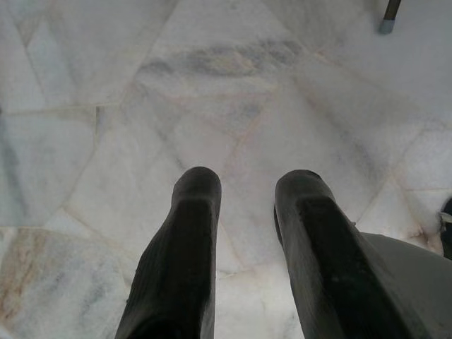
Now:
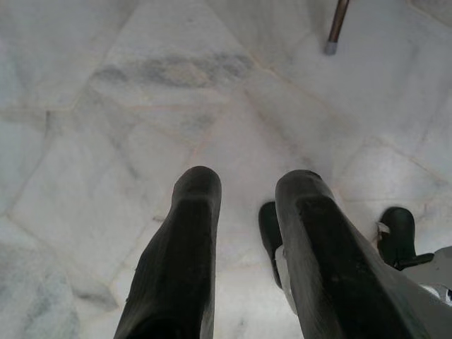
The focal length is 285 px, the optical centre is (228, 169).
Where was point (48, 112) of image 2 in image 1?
[98, 108]
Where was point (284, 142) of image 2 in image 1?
[335, 129]
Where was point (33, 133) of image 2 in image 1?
[85, 128]
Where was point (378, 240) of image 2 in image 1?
[442, 232]
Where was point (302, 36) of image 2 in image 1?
[353, 16]
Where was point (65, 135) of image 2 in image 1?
[114, 129]
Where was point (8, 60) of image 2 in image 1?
[61, 59]
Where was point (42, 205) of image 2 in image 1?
[94, 197]
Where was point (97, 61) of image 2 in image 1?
[143, 55]
